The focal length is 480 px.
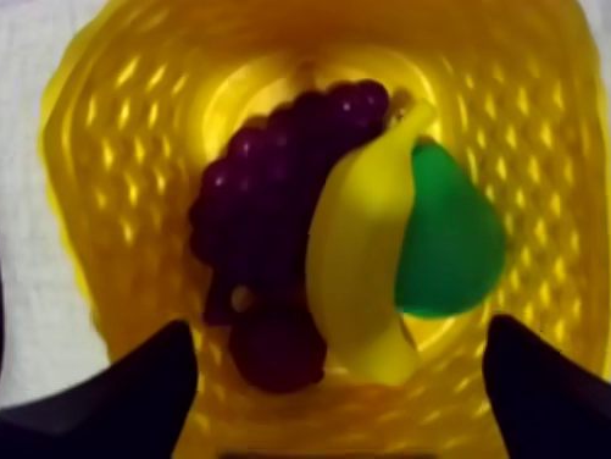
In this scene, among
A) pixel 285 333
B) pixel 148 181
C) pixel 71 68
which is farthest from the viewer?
pixel 285 333

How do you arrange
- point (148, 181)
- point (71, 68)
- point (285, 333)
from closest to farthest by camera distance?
point (71, 68)
point (148, 181)
point (285, 333)

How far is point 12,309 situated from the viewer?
252 mm

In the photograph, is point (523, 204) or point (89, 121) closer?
point (89, 121)

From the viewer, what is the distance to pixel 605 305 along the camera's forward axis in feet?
0.499

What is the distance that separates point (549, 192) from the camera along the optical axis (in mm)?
177

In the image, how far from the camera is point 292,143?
0.192 meters

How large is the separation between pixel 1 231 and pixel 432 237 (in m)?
0.241

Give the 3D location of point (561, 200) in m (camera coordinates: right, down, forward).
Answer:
(0.103, -0.012, 0.172)

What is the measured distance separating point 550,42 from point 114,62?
0.152 m

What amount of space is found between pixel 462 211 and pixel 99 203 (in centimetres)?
14.6

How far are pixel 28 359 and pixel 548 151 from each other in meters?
0.312

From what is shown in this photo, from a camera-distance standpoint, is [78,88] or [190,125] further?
[190,125]

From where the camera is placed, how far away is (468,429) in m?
0.202

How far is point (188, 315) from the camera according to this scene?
7.75 inches

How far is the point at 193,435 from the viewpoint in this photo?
181mm

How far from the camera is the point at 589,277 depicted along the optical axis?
6.36 inches

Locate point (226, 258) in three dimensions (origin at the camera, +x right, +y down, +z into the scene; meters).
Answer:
(-0.034, 0.012, 0.200)

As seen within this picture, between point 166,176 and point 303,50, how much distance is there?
8.8 centimetres

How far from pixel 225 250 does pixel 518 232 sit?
13.4cm

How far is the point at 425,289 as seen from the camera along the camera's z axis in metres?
0.200

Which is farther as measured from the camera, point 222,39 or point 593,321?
point 222,39

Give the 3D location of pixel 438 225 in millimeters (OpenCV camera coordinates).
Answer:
(56, -2, 193)
